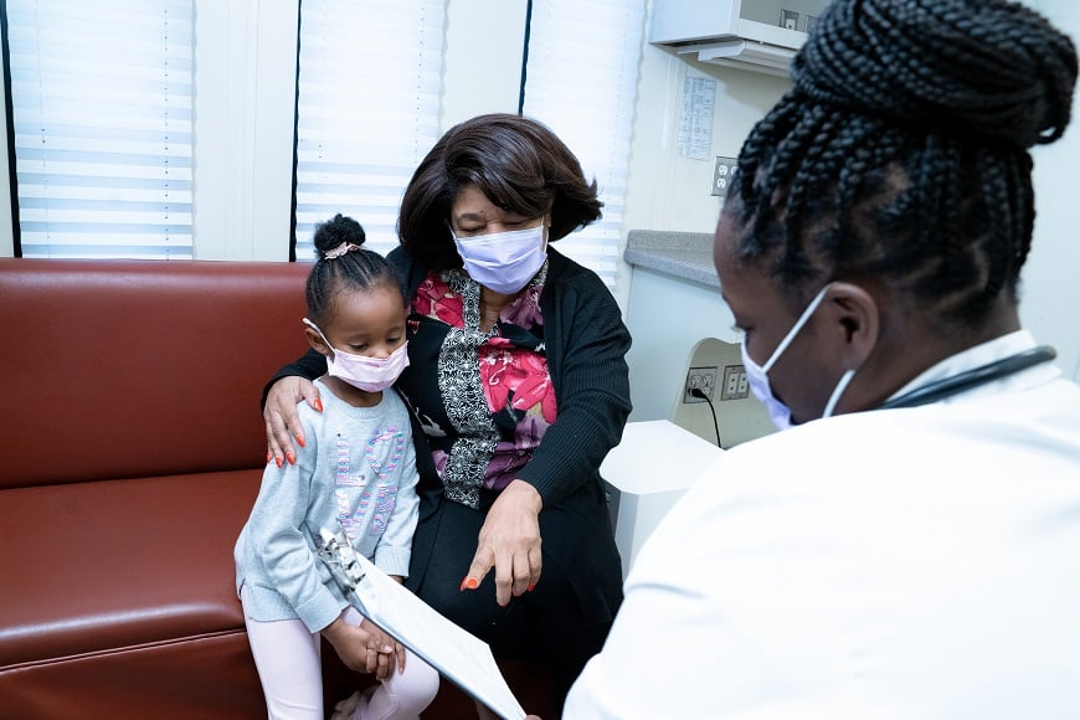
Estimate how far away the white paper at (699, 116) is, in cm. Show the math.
Opposite edges: (700, 74), (693, 159)
Real size ≈ 26.5 cm
Size in pixels = sqrt((700 - 693)^2 + (159 - 74)^2) = 85 px
Focal length ≈ 820 px
Distance from the camera = focal length * real size / size in pixels = 820 * 26.5 / 85 = 255.6 cm
